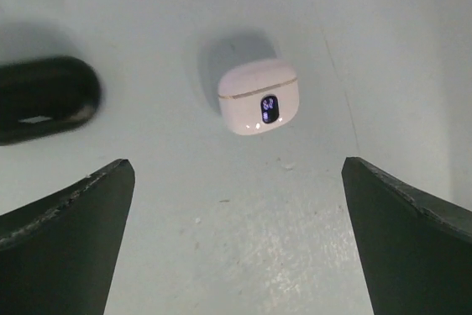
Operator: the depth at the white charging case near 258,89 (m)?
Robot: The white charging case near 258,89 sits 0.223m from the camera.
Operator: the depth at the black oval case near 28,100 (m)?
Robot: The black oval case near 28,100 sits 0.172m from the camera.
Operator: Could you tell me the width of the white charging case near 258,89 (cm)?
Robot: The white charging case near 258,89 is roughly 5.1cm across.
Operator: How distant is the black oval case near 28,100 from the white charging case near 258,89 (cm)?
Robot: The black oval case near 28,100 lies at a distance from the white charging case near 258,89 of about 12.4cm.
